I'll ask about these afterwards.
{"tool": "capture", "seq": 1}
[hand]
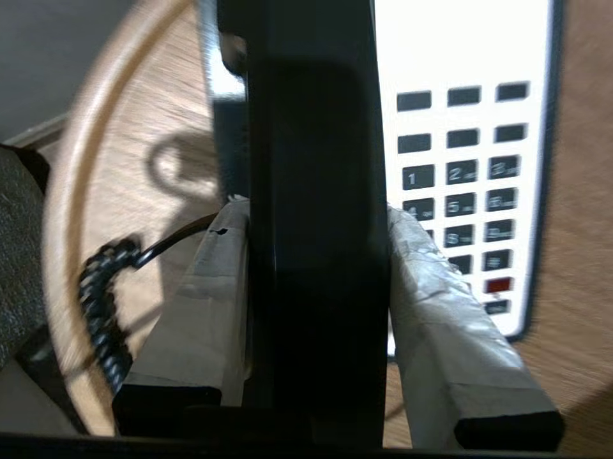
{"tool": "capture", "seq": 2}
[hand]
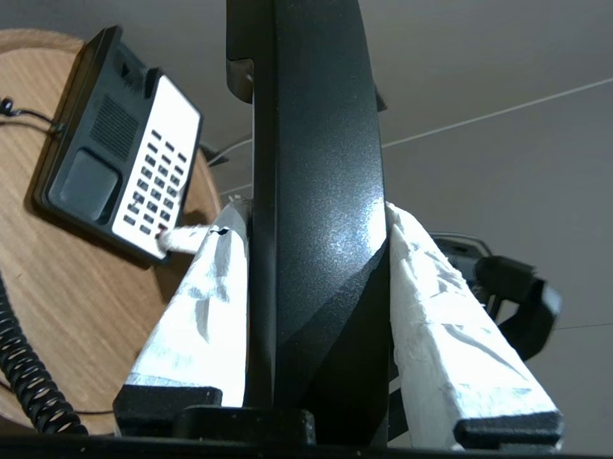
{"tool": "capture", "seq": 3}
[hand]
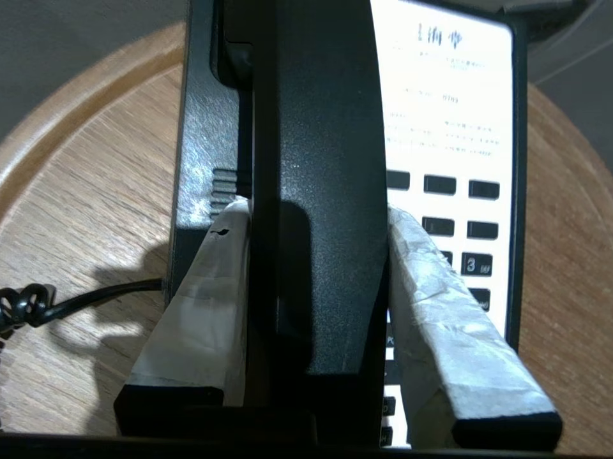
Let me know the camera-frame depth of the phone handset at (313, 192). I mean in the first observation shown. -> about 9.9 centimetres
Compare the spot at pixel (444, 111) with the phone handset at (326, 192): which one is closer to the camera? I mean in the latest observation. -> the phone handset at (326, 192)
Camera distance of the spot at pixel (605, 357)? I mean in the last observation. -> about 26.6 centimetres
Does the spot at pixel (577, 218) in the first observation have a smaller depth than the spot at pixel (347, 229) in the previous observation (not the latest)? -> no
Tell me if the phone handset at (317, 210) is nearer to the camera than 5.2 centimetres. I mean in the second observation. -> no
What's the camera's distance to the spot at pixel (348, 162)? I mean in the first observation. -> about 9.9 centimetres
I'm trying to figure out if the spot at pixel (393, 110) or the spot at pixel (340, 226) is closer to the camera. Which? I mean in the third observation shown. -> the spot at pixel (340, 226)
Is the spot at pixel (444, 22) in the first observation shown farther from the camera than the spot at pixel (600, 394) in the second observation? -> no
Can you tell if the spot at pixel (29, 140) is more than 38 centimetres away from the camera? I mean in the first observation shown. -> yes
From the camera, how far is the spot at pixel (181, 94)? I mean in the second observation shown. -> about 50.0 centimetres
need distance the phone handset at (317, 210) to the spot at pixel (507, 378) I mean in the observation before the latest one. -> about 5.2 centimetres
